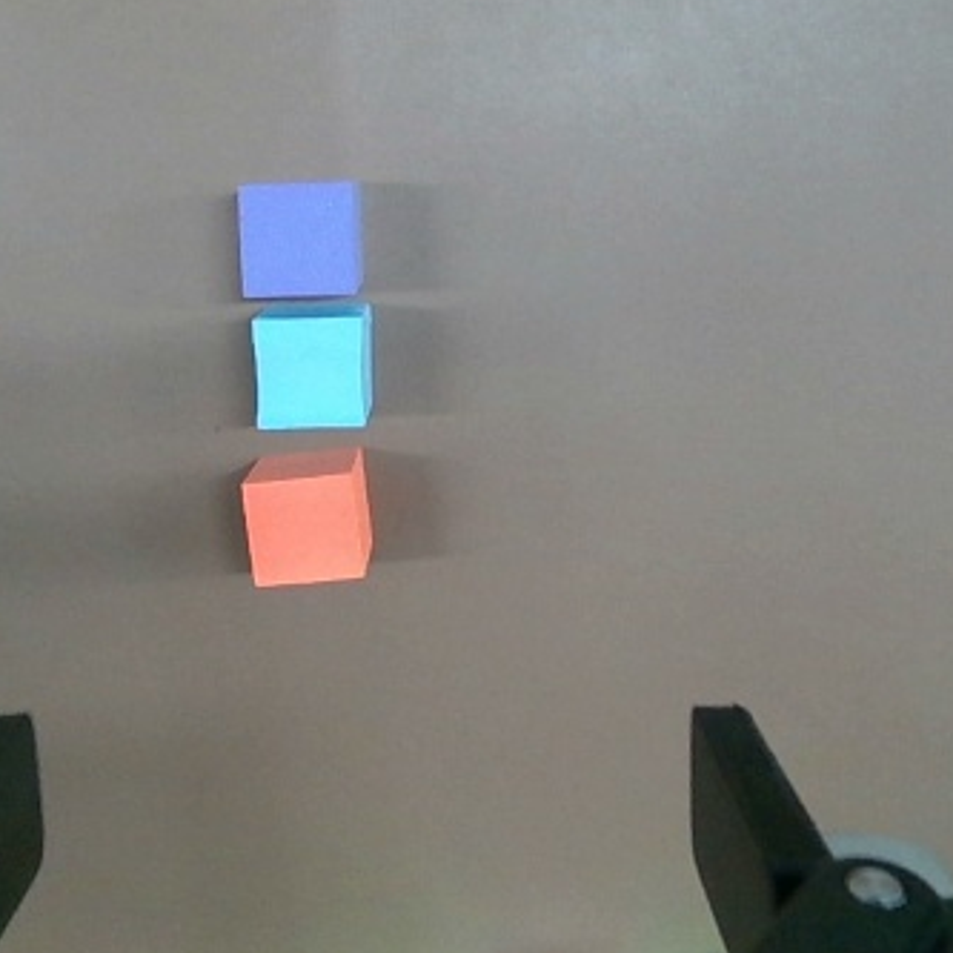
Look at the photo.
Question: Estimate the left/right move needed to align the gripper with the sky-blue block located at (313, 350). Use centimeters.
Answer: 5.3 cm to the left.

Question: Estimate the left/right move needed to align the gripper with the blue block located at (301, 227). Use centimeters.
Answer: 5.8 cm to the left.

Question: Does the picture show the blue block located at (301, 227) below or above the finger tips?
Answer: The blue block located at (301, 227) appears above the finger tips in the picture.

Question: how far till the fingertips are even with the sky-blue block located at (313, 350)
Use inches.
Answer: Roughly 17.2 in ahead of the tips.

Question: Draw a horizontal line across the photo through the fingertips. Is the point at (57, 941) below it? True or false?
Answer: True.

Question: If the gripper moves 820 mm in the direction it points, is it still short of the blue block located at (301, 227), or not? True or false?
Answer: False

